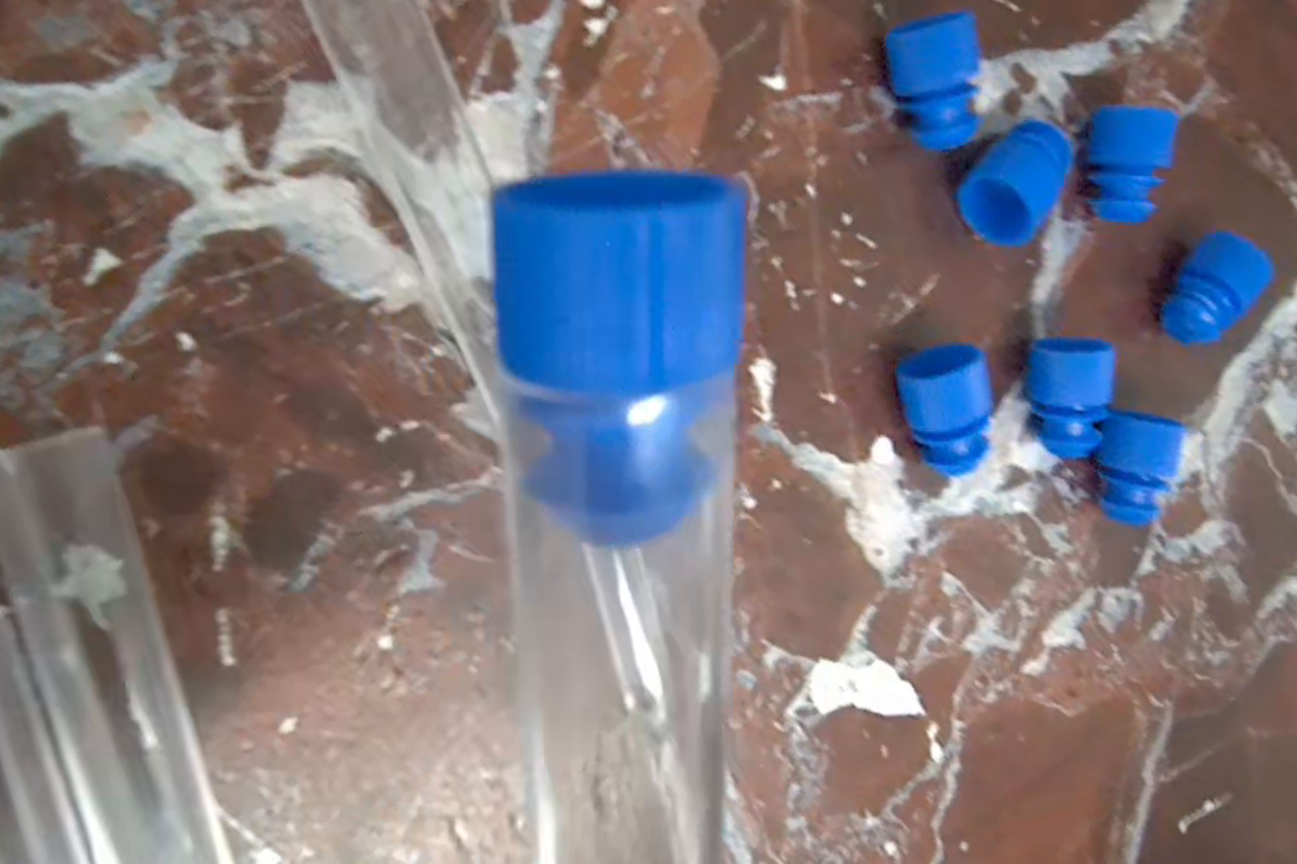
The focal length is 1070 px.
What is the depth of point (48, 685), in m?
0.14
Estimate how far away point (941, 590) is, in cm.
20.9
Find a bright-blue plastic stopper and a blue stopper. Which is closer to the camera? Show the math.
Bright-blue plastic stopper: pixel (1221, 278), depth ~ 22.0 cm
Blue stopper: pixel (947, 390), depth ~ 18.9 cm
Depths: 18.9 < 22.0
Answer: blue stopper
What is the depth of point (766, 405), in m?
0.19
